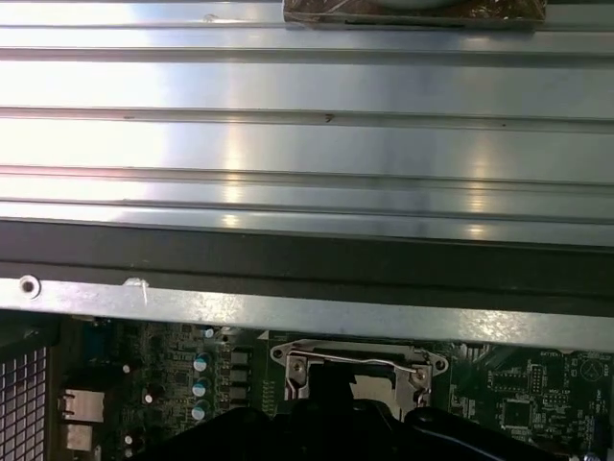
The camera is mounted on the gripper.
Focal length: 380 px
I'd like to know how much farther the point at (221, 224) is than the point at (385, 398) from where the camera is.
about 3.8cm

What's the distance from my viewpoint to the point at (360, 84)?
about 24.0cm

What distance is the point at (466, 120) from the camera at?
about 24.1cm

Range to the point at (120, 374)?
about 22.6cm

